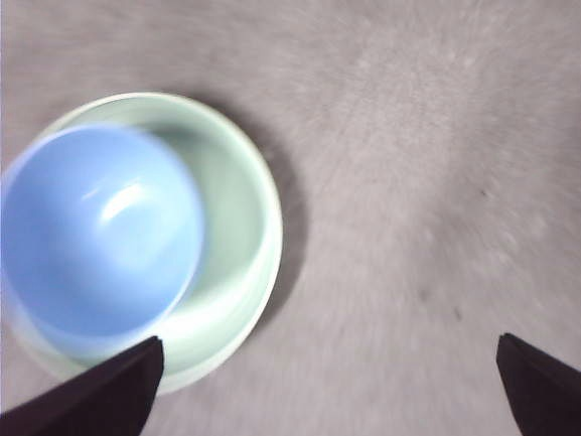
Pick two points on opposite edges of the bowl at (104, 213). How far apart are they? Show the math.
True size ≈ 13.2 cm
Edges: (102, 125), (102, 346)
Apparent size = 346 − 125 = 221 px
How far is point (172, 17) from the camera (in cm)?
33.6
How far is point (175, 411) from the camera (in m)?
0.314
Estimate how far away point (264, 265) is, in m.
0.304
